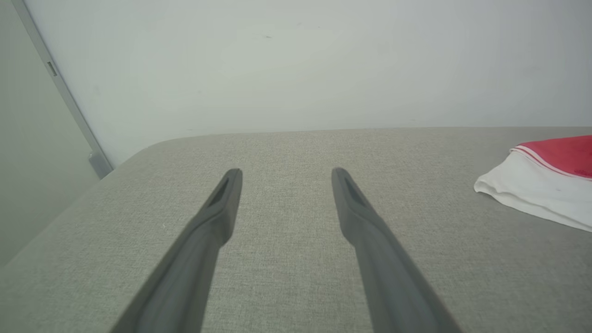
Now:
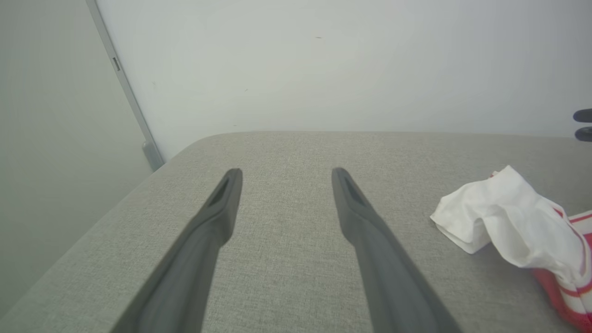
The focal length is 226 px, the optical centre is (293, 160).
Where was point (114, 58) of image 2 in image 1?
[48, 62]
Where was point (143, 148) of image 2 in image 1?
[89, 159]
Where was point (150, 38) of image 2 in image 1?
[88, 39]
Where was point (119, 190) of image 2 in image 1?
[63, 207]
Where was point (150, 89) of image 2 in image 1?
[93, 94]
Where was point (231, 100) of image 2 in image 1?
[183, 103]
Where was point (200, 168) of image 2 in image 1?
[142, 178]
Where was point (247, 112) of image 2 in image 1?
[201, 115]
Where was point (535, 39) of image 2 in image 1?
[472, 36]
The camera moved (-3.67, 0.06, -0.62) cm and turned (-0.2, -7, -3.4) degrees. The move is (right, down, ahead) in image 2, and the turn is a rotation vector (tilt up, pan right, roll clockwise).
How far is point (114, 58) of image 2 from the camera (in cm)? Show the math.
In image 1: (48, 62)
Lens distortion: too large to triangulate
Depth ≈ 65.4 cm
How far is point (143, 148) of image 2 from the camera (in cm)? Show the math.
In image 1: (89, 159)
Lens distortion: too large to triangulate
Depth ≈ 78.9 cm
